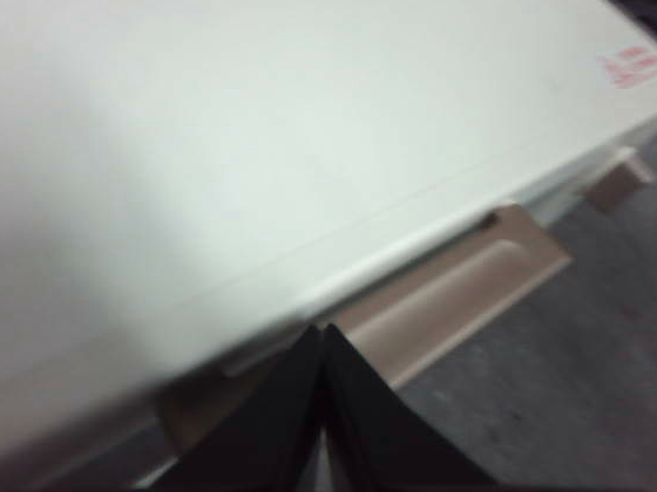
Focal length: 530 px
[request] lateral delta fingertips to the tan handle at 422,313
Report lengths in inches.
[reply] 1.1 in right
